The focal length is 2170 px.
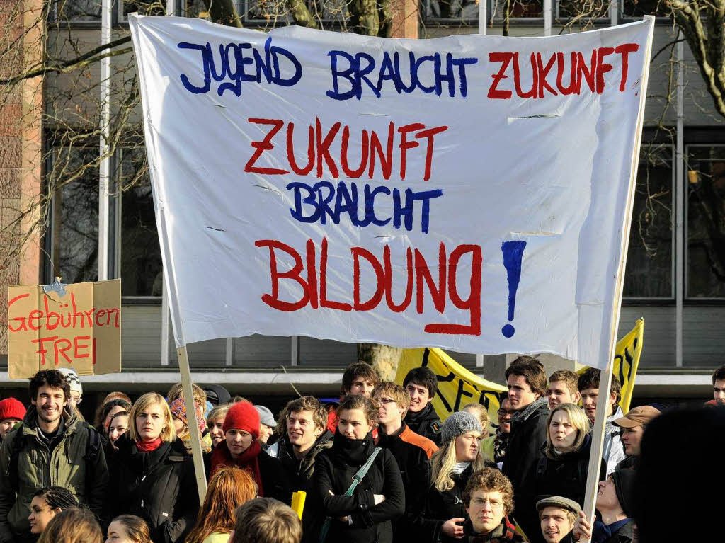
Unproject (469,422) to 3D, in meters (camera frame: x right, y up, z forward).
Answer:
(0.59, -0.83, 12.01)

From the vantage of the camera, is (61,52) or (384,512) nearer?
(384,512)

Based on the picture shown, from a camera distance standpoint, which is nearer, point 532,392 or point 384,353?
point 532,392

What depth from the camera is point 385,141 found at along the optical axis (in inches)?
416

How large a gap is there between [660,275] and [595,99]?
17079mm

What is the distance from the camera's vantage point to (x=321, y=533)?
36.4ft

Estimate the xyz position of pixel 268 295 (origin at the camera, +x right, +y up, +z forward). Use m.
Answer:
(-0.45, -0.11, 10.30)

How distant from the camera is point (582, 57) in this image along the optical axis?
34.0ft

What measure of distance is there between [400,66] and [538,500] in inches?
93.4

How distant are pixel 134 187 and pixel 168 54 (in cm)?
1714

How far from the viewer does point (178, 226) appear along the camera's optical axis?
34.1 ft

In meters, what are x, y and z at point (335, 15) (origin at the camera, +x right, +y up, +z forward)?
(-0.26, 2.53, 21.44)

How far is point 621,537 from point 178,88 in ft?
9.95

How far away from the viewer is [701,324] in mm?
26983

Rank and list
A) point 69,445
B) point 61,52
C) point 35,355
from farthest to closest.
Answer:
point 61,52, point 35,355, point 69,445

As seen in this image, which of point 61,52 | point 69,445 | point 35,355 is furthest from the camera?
point 61,52

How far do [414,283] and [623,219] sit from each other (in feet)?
3.51

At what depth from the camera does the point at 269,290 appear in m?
10.3

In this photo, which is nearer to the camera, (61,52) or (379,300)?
(379,300)

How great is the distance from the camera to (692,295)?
27.2 meters

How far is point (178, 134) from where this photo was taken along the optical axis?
10.5m

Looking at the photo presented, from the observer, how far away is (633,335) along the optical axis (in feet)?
56.4

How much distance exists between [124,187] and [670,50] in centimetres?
701
